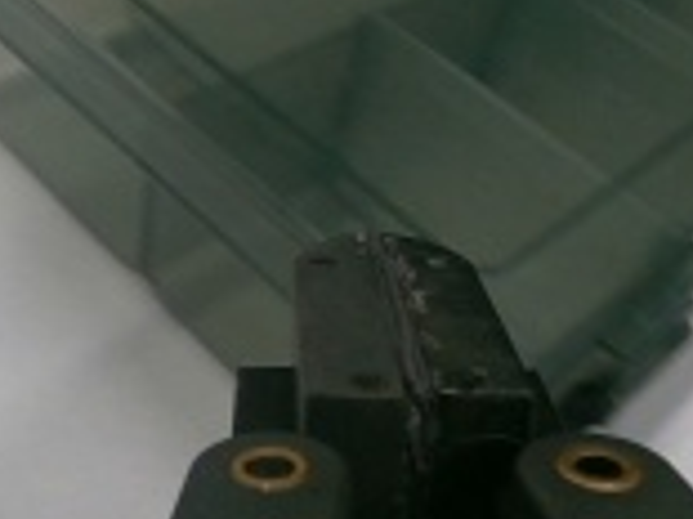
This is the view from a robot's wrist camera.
Checking: how far is the spot at x=283, y=55 from the spot at x=42, y=87, in m? Digits only. 0.043
camera distance: the spot at x=502, y=431 less than the spot at x=42, y=87? yes
Can you tell how far the spot at x=283, y=55 is from the camera, in m? Digits only. 0.159
